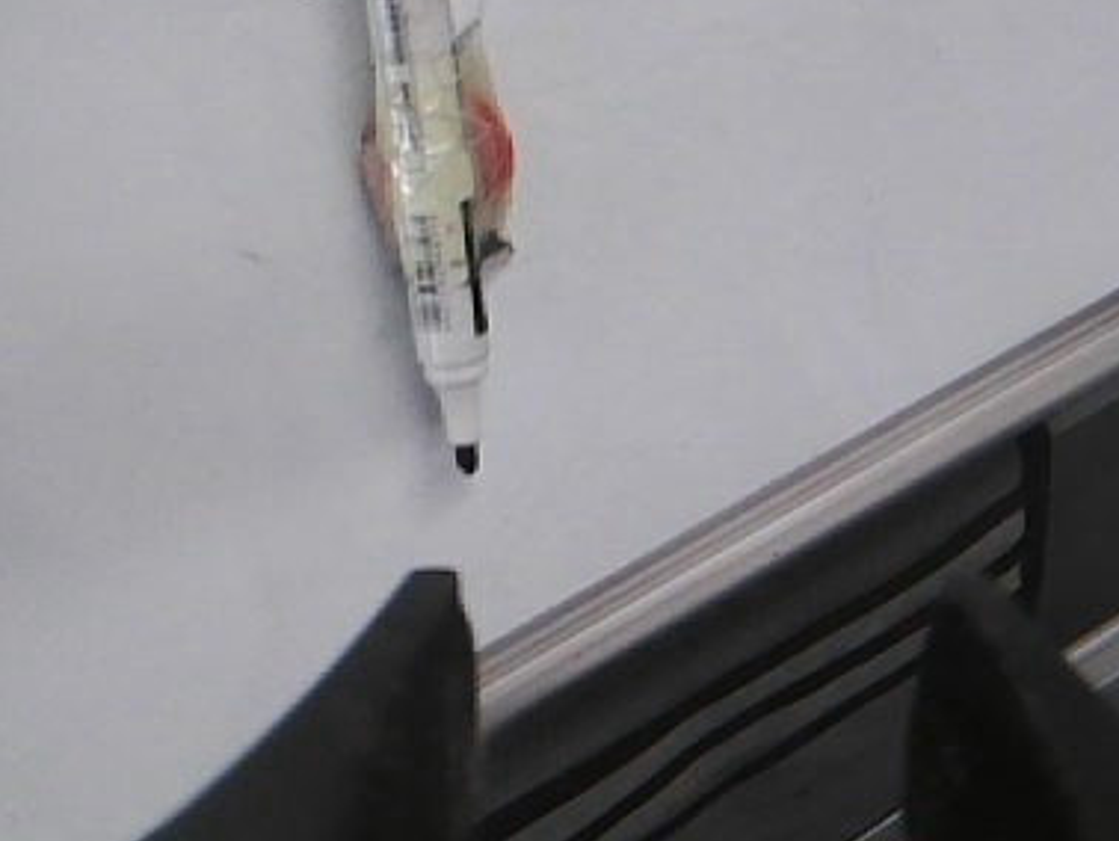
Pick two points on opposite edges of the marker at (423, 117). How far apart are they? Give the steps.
Real size ≈ 1.6 cm
Endpoints: (379, 124), (461, 112)
Size in the image = √((461 - 379)² + (124 - 112)²) = 83 px
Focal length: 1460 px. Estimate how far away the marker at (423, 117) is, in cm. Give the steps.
Depth = focal length · real size / size in the image = 1460 · 1.6 / 83 = 28.1 cm
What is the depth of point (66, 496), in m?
0.287
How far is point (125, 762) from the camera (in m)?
0.304
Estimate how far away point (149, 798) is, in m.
0.307
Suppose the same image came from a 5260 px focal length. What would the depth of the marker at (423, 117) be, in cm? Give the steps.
Depth = focal length · real size / size in the image = 5260 · 1.6 / 83 = 101.4 cm
